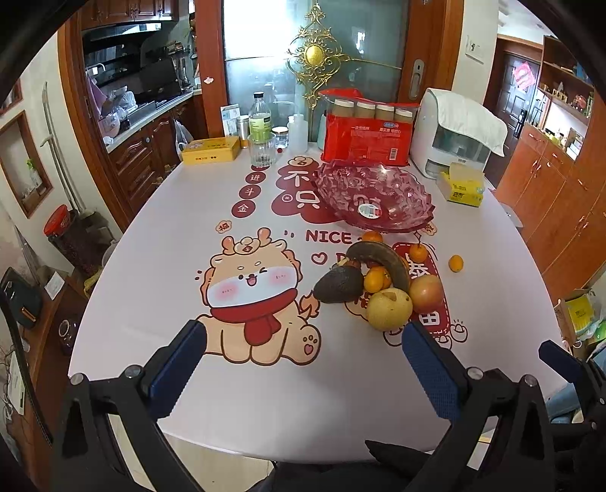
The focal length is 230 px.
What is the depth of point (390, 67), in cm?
54.4
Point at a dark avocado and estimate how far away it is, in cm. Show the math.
Position in the image: (341, 284)
Edge pixels: (315, 284), (363, 283)
Apparent size = sqrt((363 - 315)^2 + (284 - 283)^2) = 48 px
Physical size ≈ 7.4 cm
Depth = focal length * physical size / apparent size = 230 * 7.4 / 48 = 35.5 cm
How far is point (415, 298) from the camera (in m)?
0.33
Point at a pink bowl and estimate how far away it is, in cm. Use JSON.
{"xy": [377, 197], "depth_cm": 55.7}
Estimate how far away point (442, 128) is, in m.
0.51
